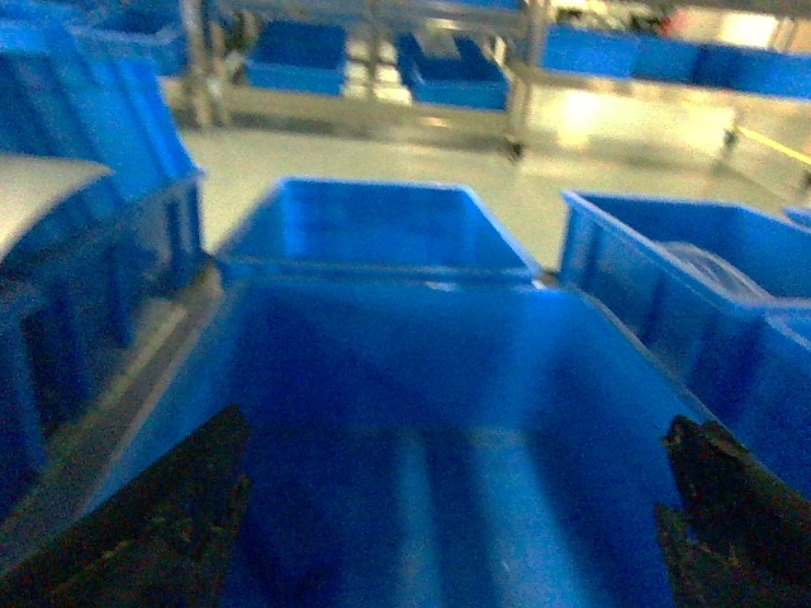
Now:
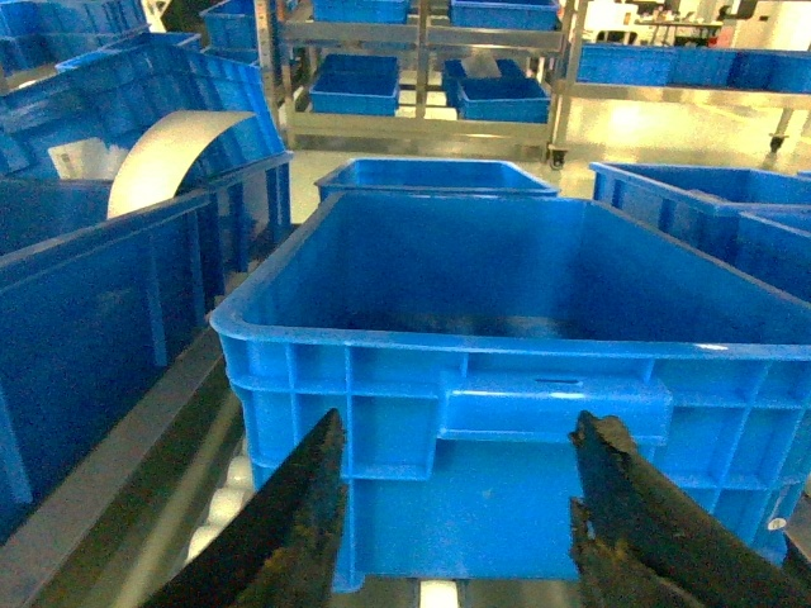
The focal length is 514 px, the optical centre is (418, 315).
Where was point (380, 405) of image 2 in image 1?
out of view
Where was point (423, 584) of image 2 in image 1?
out of view
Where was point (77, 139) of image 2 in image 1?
out of view
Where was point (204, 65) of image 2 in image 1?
[54, 71]
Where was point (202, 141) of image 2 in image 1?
[18, 217]
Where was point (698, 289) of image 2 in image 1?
hidden
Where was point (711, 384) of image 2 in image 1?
out of view
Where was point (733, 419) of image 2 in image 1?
out of view
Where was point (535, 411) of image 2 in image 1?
out of view
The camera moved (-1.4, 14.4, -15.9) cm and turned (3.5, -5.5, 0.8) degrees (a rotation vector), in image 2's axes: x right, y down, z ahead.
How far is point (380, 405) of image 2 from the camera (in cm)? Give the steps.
Same point in image 1: out of view, so can't triangulate
Depth by eye ~ 23.9 cm
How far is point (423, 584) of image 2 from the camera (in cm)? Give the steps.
Same point in image 1: out of view, so can't triangulate
Depth by eye ~ 29.8 cm
